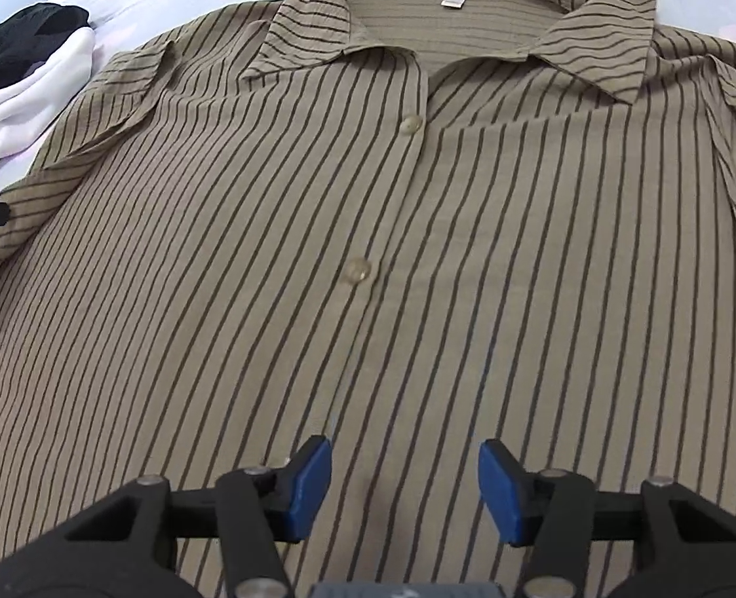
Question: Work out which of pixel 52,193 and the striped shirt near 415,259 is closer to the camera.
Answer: The striped shirt near 415,259.

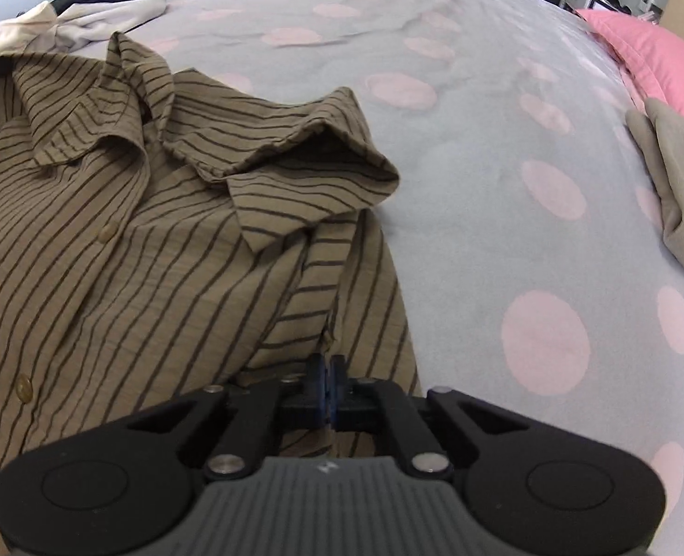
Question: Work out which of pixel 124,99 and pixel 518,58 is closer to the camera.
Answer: Pixel 124,99.

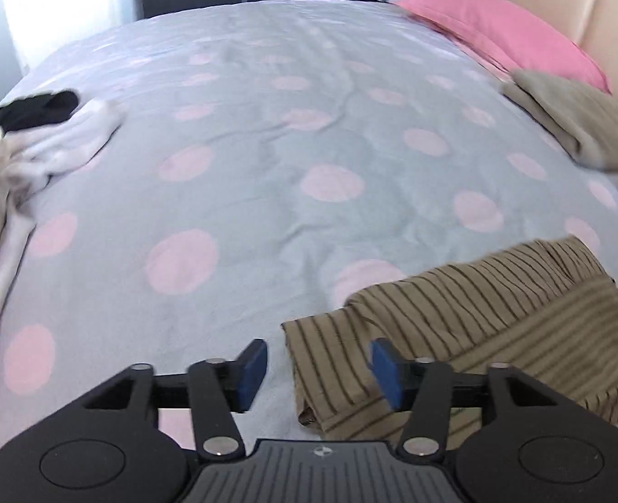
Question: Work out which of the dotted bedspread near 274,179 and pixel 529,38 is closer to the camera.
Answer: The dotted bedspread near 274,179.

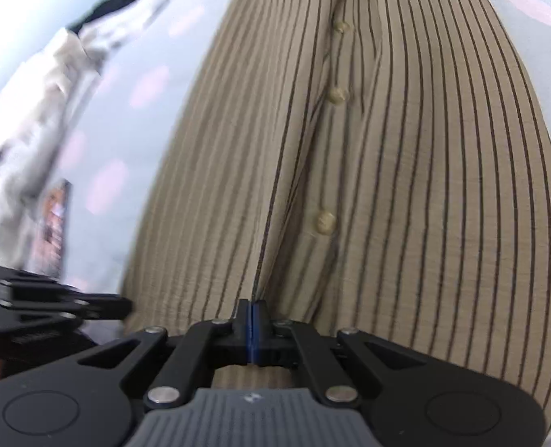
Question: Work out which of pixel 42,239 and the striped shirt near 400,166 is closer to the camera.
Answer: The striped shirt near 400,166.

